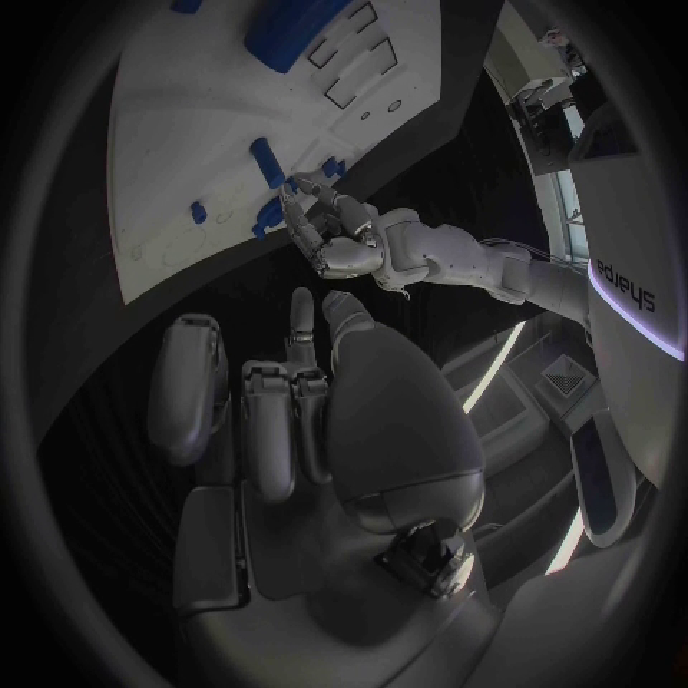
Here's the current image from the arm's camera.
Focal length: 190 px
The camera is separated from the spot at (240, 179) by 16.1 cm.
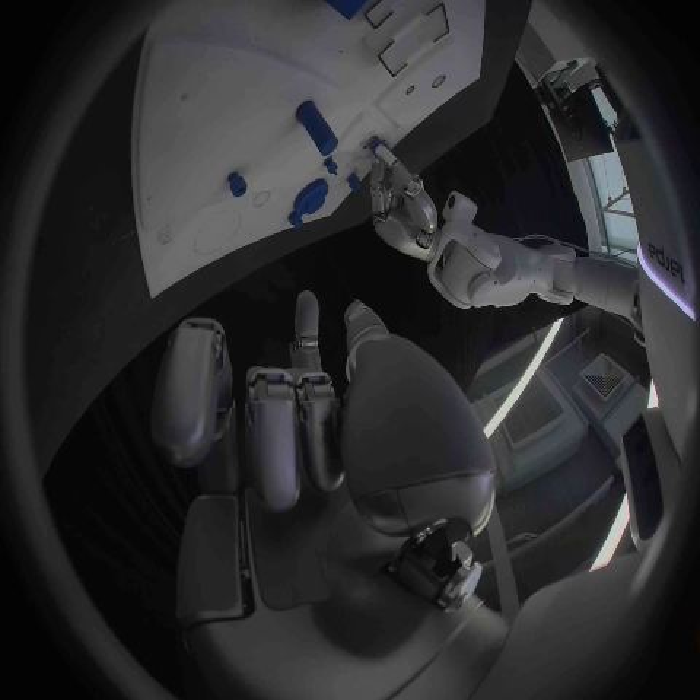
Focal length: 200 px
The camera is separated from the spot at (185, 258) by 18.0 cm.
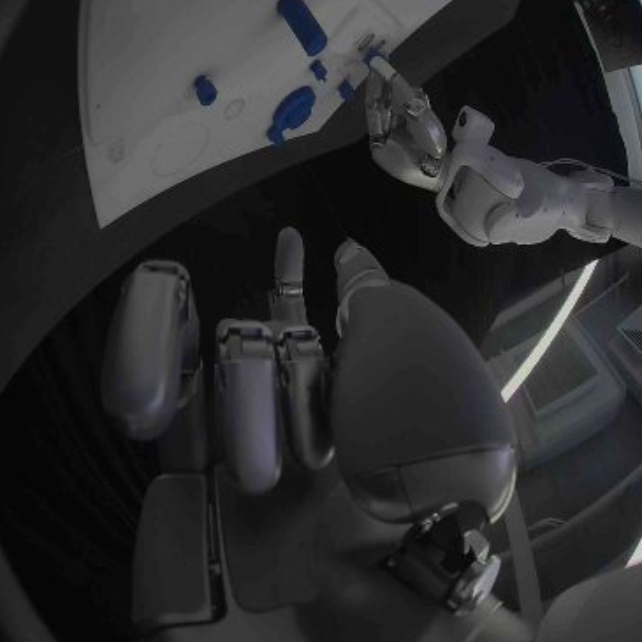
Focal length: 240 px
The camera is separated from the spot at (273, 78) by 17.9 cm.
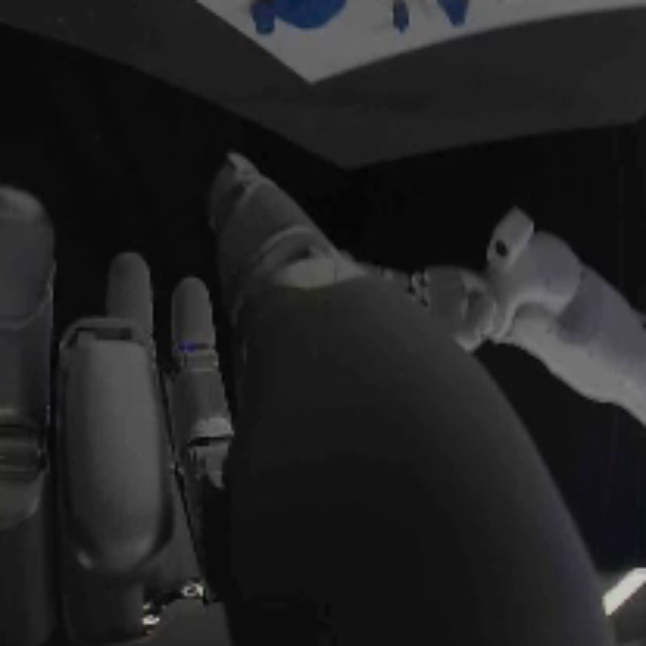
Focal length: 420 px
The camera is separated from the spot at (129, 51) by 37.1 cm.
